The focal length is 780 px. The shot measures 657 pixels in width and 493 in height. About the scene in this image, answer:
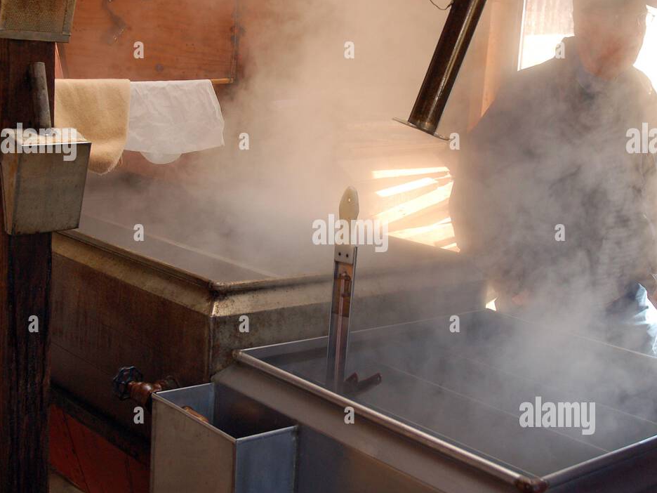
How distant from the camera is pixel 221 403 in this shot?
5.35 feet

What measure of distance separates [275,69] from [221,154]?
95 cm

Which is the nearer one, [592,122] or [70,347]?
[70,347]

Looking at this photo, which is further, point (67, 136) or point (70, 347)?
point (70, 347)

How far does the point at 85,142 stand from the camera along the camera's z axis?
136 centimetres

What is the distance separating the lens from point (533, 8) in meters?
4.76

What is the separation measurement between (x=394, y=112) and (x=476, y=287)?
2734 millimetres

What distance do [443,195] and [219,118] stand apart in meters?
1.74

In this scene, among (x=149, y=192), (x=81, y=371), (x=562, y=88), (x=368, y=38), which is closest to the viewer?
(x=81, y=371)

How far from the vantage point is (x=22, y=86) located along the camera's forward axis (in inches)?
57.2

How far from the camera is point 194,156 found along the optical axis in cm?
383

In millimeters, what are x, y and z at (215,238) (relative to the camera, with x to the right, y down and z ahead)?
(-348, -25, 2416)

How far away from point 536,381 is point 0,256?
1201 millimetres

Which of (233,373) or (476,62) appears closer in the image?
(233,373)

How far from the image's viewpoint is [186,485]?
4.85 ft

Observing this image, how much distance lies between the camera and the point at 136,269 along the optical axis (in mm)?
1929

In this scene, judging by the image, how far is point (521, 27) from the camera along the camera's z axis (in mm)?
4817

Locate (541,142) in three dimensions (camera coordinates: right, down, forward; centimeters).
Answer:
(71, -35, 259)

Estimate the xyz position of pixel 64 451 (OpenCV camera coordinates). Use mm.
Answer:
(-748, 579, 2209)

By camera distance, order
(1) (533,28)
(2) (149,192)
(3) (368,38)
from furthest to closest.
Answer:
(1) (533,28) > (3) (368,38) > (2) (149,192)

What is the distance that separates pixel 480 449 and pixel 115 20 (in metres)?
3.40

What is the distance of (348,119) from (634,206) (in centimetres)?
190

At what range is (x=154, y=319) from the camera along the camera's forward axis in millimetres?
1813
